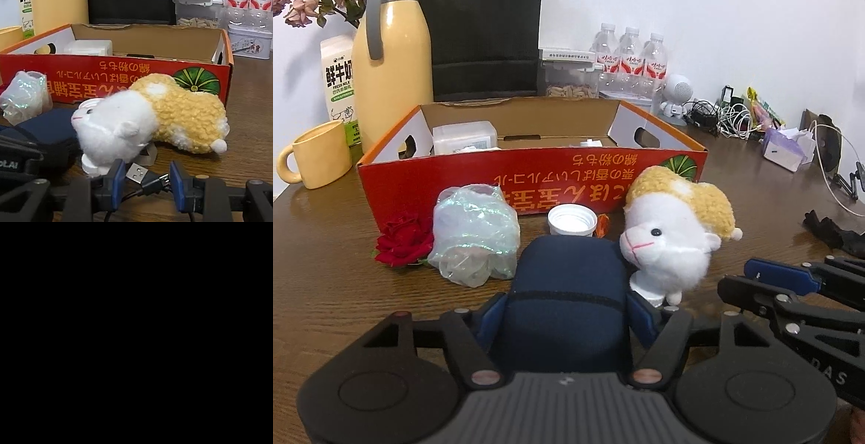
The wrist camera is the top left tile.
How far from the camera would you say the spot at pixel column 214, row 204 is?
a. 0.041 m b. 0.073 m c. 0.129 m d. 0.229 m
b.
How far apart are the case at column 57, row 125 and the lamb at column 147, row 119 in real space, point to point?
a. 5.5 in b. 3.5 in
b.
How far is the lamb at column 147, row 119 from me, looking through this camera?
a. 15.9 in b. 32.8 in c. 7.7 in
c.
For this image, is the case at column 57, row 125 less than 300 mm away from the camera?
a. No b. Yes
b.
